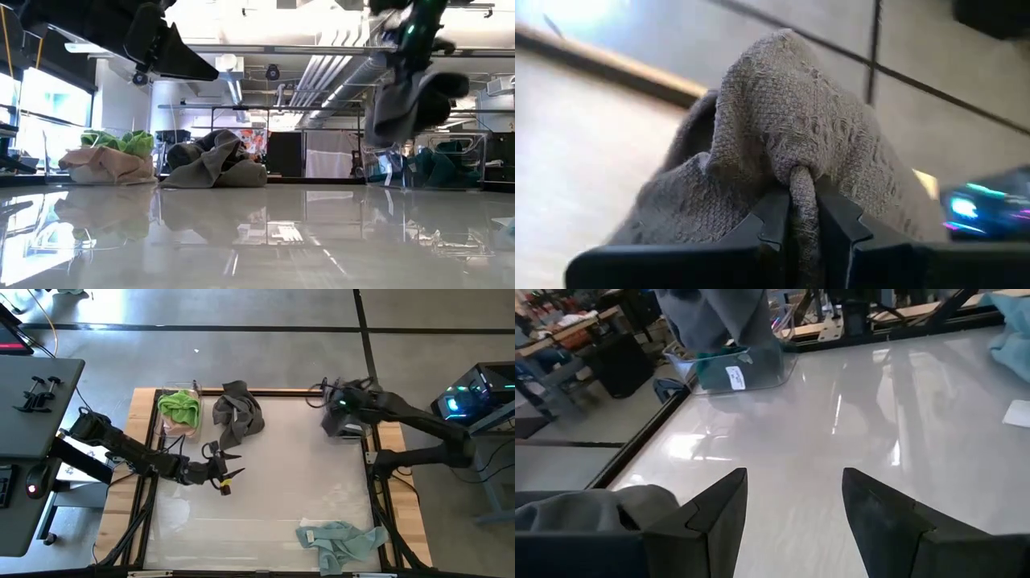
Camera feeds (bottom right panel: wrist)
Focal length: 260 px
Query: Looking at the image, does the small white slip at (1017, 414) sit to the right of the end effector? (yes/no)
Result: Yes.
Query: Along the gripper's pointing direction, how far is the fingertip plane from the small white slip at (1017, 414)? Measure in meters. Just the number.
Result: 0.198
